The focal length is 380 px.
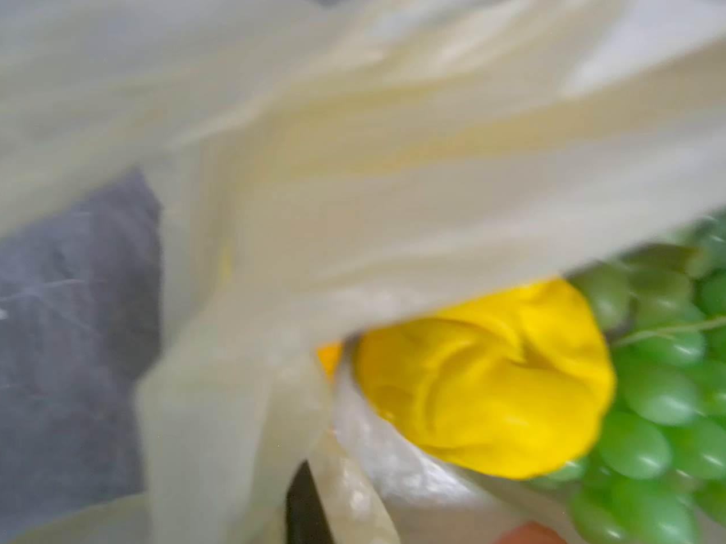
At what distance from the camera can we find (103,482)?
0.11 meters

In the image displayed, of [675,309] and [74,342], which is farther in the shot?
[675,309]

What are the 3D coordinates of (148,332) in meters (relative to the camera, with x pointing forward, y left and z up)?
(0.120, 0.073, -0.019)

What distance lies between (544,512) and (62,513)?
0.17 m

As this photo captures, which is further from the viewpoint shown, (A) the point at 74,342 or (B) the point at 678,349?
(B) the point at 678,349

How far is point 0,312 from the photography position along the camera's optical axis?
101 millimetres

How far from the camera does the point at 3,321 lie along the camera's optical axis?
3.98 inches

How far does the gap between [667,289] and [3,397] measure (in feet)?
0.71

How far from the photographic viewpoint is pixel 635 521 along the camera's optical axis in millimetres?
145

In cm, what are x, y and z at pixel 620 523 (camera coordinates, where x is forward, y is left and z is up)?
(15.0, -8.3, -7.8)

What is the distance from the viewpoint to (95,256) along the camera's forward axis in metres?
0.12

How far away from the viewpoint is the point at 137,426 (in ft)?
0.38

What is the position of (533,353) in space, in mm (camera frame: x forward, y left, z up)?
(108, -41, -19)

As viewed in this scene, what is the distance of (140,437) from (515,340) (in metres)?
0.12

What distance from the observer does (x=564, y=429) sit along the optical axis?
105mm

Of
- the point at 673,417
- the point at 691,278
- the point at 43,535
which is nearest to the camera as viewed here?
the point at 43,535

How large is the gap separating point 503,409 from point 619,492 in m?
0.08

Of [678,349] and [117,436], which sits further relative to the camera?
[678,349]

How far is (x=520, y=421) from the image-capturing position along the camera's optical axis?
10.1 cm

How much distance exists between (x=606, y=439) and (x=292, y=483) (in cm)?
11.3

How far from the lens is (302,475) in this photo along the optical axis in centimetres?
8.0

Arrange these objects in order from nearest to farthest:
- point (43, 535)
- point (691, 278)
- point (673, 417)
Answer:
point (43, 535), point (673, 417), point (691, 278)
